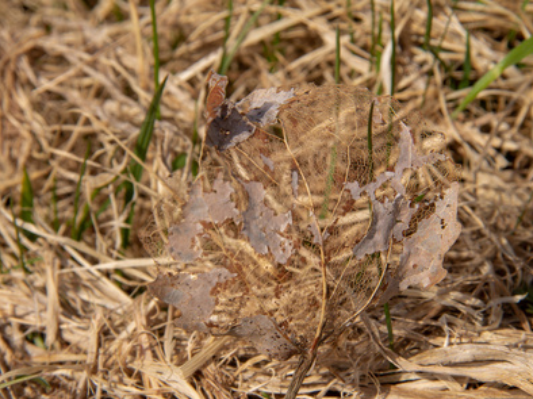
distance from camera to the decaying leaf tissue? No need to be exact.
14 cm.
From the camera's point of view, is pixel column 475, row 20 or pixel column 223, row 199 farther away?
Pixel column 475, row 20.
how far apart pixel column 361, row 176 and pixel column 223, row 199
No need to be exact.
3 cm.
